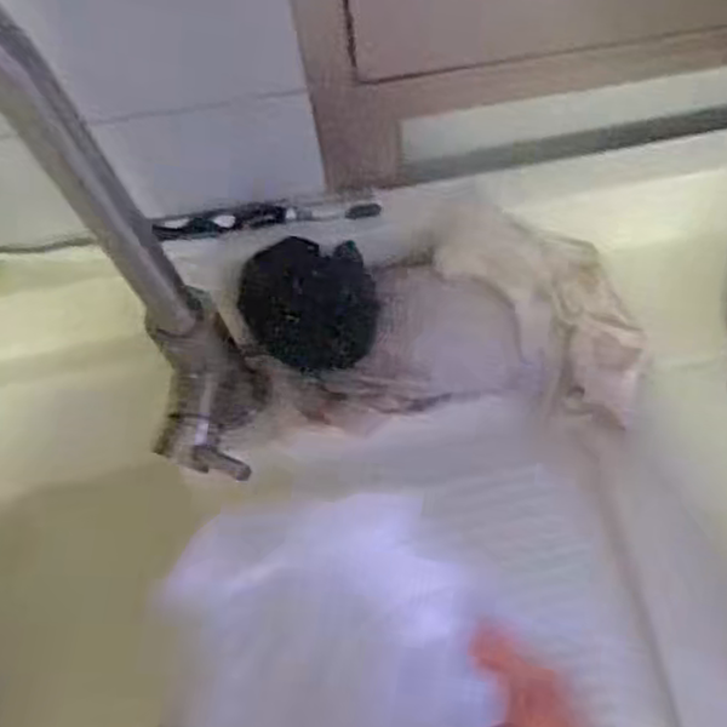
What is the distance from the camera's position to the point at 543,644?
54.3 centimetres

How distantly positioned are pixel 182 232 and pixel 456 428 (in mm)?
244

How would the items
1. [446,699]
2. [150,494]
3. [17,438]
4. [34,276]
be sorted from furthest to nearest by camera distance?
[150,494] > [17,438] > [34,276] > [446,699]

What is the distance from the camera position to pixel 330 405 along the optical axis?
0.61 meters

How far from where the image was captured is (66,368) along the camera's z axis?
73.0 centimetres

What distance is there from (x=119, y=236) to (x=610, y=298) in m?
0.34

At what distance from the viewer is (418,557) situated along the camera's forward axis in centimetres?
35.9

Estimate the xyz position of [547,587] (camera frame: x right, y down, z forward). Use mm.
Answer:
(126, 154, 557)

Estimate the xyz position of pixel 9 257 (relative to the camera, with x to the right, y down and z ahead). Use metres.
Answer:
(-0.257, -0.075, 0.648)

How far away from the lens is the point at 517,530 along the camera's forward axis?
0.57 metres

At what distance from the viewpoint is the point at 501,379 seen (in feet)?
1.94

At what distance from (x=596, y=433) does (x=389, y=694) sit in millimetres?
295

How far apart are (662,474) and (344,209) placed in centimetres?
30.2

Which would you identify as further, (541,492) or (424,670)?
(541,492)

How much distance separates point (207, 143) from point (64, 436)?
0.29 meters

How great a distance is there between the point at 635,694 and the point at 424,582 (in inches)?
9.83

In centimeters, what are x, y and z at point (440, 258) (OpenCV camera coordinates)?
(5.6, -7.5, 60.6)

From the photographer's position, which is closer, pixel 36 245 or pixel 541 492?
pixel 541 492

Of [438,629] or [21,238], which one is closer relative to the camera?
[438,629]

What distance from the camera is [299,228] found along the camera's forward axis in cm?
63.4

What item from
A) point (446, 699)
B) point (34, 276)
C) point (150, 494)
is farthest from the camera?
point (150, 494)

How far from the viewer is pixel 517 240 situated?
0.61 meters

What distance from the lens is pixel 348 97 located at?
0.57 m
